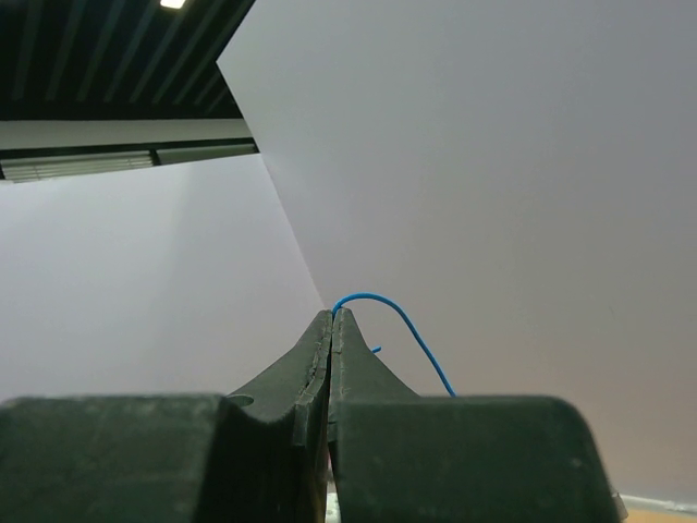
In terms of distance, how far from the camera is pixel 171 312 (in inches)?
34.20

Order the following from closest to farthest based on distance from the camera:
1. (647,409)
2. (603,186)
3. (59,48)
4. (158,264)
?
1. (603,186)
2. (647,409)
3. (158,264)
4. (59,48)

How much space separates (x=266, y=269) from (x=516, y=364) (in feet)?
1.936

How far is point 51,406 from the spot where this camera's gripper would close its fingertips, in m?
0.117

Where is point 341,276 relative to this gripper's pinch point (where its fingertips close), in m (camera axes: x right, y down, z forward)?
(-0.017, 0.009, 0.902)

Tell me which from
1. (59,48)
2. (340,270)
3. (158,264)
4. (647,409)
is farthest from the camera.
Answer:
(59,48)

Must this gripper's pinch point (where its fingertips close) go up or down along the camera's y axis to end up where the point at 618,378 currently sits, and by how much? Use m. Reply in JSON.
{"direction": "down", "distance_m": 0.165}

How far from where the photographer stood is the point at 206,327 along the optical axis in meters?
0.906

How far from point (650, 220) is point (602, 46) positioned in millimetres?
246

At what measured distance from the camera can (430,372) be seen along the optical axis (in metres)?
0.953

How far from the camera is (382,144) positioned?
856 millimetres

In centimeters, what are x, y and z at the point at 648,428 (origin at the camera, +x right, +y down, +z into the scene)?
(47.6, 26.2, 67.9)

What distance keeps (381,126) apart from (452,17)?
0.744 feet

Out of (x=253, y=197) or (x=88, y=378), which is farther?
(x=253, y=197)

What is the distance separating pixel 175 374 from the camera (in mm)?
844

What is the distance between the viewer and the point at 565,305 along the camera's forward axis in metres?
0.714

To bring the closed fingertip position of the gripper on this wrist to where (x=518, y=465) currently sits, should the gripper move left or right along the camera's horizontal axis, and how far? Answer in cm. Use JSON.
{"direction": "right", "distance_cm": 1.7}

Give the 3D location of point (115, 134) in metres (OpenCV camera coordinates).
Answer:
(-1.361, -0.754, 2.472)

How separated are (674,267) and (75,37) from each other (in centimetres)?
233.4

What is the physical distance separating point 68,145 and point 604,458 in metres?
2.686

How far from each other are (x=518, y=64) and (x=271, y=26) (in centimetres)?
58.4

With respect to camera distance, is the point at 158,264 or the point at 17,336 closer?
the point at 17,336

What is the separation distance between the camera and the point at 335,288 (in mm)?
1076

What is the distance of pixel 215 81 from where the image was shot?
8.640 ft

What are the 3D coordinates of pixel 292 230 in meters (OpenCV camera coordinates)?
(-0.151, -0.089, 1.119)

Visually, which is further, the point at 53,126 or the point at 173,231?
the point at 53,126

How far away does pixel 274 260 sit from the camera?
105.6 cm
